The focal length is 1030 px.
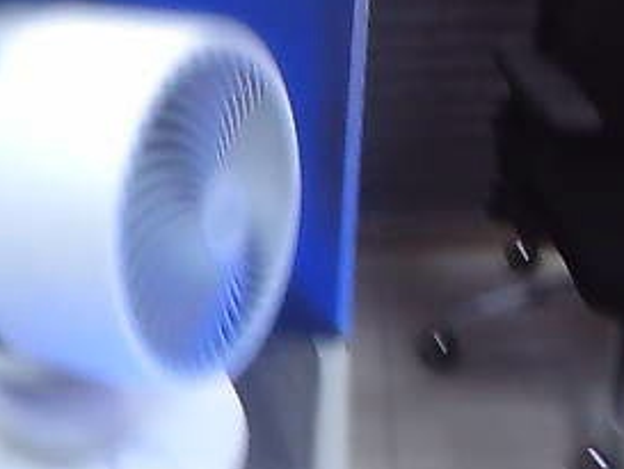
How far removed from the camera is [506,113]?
1.822 metres

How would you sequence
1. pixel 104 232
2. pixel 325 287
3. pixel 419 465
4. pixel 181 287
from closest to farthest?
pixel 104 232
pixel 181 287
pixel 325 287
pixel 419 465

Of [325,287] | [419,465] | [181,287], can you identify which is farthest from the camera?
[419,465]

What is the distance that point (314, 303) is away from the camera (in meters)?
0.889

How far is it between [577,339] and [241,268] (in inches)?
66.06

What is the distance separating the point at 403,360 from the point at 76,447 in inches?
59.58

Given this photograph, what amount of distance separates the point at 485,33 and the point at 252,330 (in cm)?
175.2

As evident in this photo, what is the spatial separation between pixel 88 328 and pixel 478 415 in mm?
1548

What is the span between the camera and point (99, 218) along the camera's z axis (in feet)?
1.580

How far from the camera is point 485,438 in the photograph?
191.8cm

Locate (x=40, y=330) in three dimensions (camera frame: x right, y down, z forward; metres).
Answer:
(-0.142, 0.049, 0.528)

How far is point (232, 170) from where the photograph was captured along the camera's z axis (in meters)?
0.582

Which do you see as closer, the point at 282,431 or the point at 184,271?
the point at 184,271

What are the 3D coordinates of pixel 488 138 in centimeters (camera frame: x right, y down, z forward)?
(38.4, -20.8, 238.5)

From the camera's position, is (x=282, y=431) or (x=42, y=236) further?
(x=282, y=431)

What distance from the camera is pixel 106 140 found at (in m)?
0.485

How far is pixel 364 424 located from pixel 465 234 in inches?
27.00

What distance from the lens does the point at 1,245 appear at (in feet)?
1.664

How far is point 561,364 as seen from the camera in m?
2.101

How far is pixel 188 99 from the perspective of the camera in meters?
0.540

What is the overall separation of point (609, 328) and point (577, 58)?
62.5 centimetres

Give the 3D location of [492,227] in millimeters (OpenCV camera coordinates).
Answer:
(408, -12, 2443)

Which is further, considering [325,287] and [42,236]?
[325,287]
